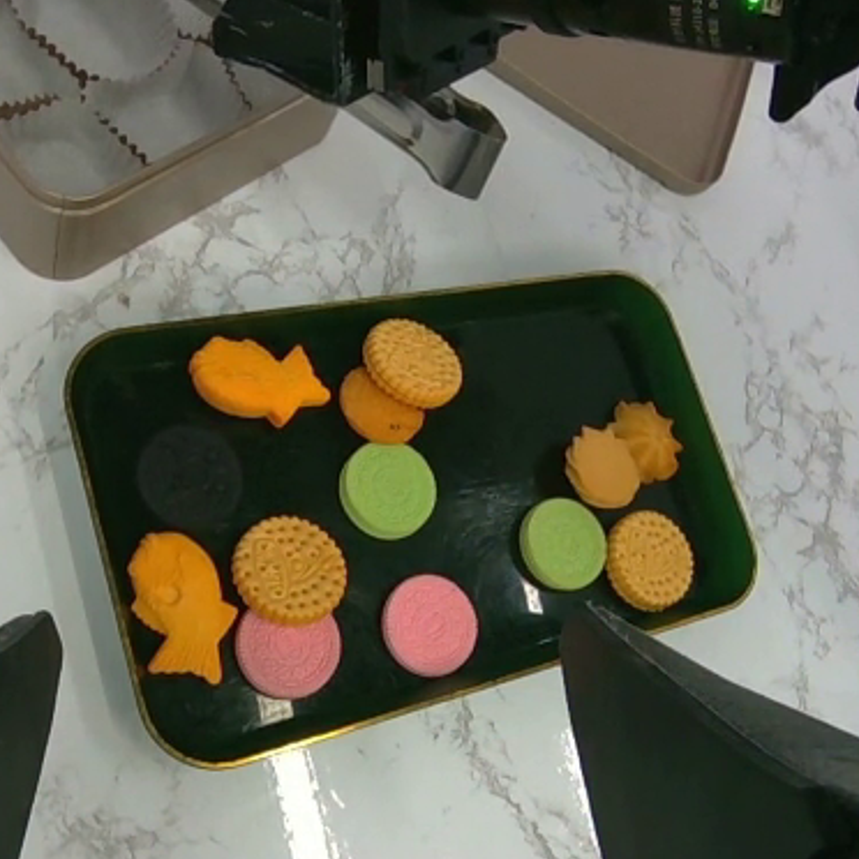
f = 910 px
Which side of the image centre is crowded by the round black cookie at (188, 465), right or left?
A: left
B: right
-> A
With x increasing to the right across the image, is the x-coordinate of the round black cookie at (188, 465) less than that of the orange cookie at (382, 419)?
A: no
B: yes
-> B
